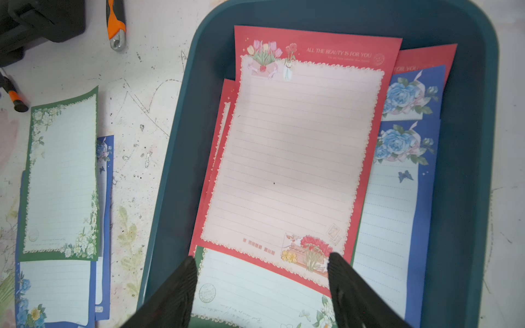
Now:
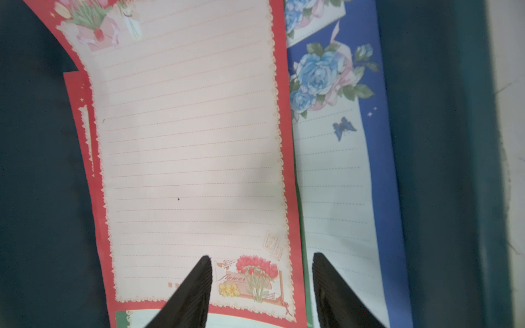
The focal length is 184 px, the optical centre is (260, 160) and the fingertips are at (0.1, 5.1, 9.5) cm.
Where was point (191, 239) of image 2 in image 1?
[274, 212]
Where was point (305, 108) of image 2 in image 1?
[382, 157]
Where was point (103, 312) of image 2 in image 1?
[187, 243]
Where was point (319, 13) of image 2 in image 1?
[406, 112]
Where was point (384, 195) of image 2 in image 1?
[421, 221]
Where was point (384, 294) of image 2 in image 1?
[406, 294]
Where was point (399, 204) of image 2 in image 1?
[429, 229]
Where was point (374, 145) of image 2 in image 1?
[422, 191]
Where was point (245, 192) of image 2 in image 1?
[325, 194]
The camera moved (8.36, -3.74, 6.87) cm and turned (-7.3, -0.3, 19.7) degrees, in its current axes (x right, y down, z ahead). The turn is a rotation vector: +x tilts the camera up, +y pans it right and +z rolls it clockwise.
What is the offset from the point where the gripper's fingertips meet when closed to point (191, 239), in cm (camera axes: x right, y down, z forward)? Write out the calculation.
Match in image 1: (274, 212)
Lens distortion: small
Without the rotation = (274, 212) rotated by (7.3, 0.3, -19.7) degrees = (287, 180)
Disparity in x = 287 − 191 = 96 px
Pixels from centre = 287 − 260 = 27 px
Depth = (focal length × move right − pixels from centre × move ahead) / disparity = (184 × 8.36 − 27 × 6.87) / 96 = (1538.24 − 185.49) / 96 = 1352.75 / 96 = 14.1 cm
Right of the camera ≈ -5.3 cm
Down from the camera ≈ 5.7 cm
From the fingertips = (right, down, depth) − fingertips = (-5.3, 5.7, 14.1) − (0.1, 5.1, 9.5) = (-5.4, 0.6, 4.6) cm
Between the fingers? no
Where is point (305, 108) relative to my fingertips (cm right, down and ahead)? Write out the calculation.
Match in image 1: (382, 157)
Lens distortion: small
Without the rotation = (382, 157) rotated by (7.3, 0.3, -19.7) degrees = (374, 91)
Disparity in x = 374 − 305 = 69 px
Pixels from centre = 374 − 260 = 114 px
Depth = (focal length × move right − pixels from centre × move ahead) / disparity = (184 × 8.36 − 114 × 6.87) / 69 = (1538.24 − 783.18) / 69 = 755.06 / 69 = 10.9 cm
Right of the camera ≈ 2.7 cm
Down from the camera ≈ -2.9 cm
From the fingertips = (right, down, depth) − fingertips = (2.7, -2.9, 10.9) − (0.1, 5.1, 9.5) = (2.6, -8.0, 1.4) cm
Between the fingers? no
